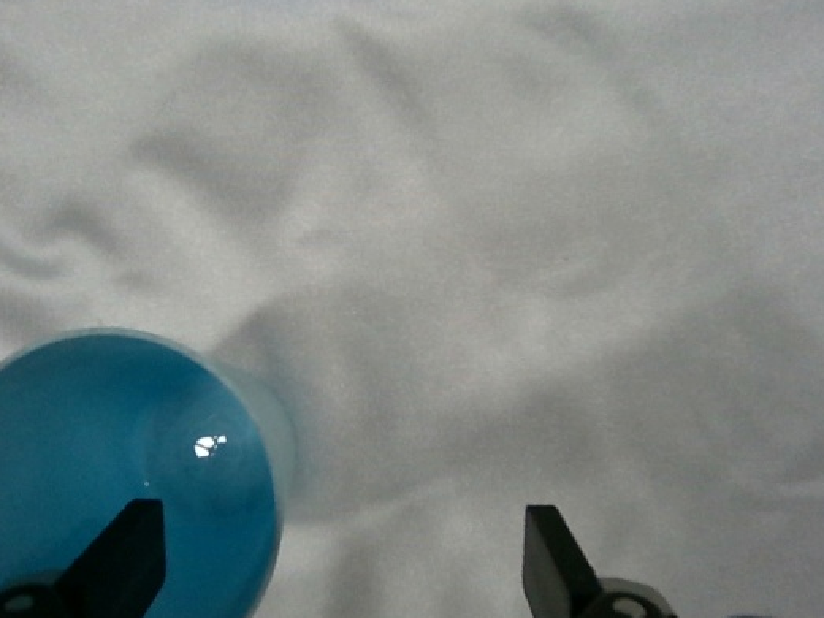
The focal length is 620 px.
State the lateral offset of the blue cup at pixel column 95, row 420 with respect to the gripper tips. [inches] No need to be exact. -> 3 inches left
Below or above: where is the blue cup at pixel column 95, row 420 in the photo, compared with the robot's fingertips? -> above
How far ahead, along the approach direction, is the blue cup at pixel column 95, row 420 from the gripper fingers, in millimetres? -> approximately 19 millimetres
